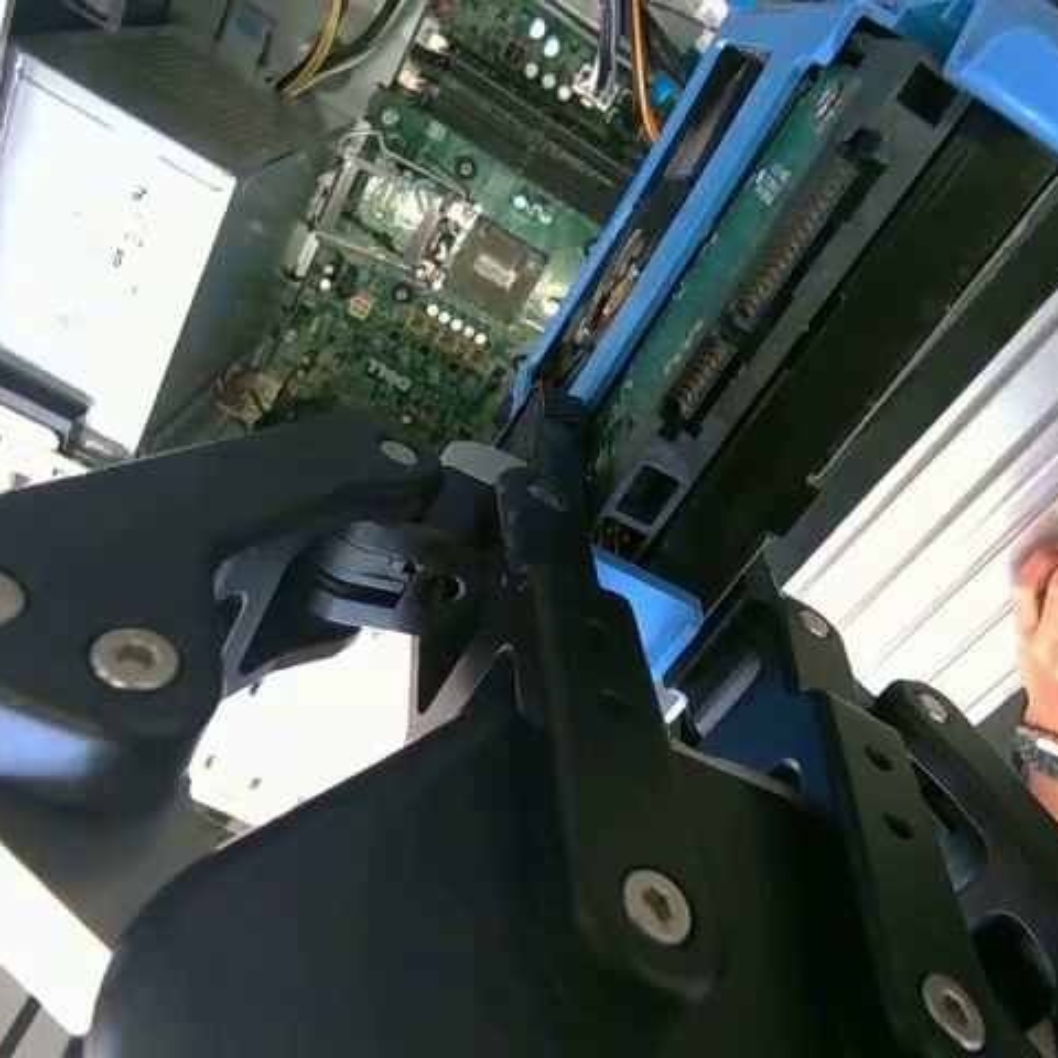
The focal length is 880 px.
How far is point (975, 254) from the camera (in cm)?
11.4
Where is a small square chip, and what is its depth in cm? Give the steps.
Position in the image: (499, 270)
Edges: (461, 250), (531, 292)
Size in pixels = √((531 - 461)² + (292 - 250)²) = 82 px
Real size ≈ 4.2 cm
Distance from the camera = focal length · real size / size in pixels = 880 · 4.2 / 82 = 45.1 cm
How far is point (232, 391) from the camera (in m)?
0.43
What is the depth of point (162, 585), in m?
0.08
